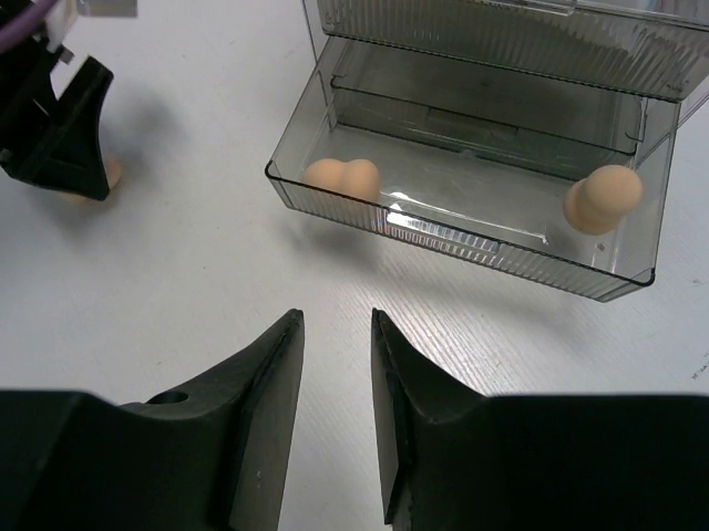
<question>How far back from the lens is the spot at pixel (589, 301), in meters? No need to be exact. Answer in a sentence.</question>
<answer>Relative to the camera, the spot at pixel (589, 301) sits at a depth of 0.33 meters.</answer>
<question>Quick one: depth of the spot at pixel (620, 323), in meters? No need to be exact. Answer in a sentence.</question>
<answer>From the viewpoint of this photo, the spot at pixel (620, 323) is 0.33 meters away.</answer>
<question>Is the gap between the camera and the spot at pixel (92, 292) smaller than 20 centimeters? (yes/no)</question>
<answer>no</answer>
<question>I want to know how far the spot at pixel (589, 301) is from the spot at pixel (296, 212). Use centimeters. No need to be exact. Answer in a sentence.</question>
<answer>The direct distance between the spot at pixel (589, 301) and the spot at pixel (296, 212) works out to 25 centimeters.</answer>
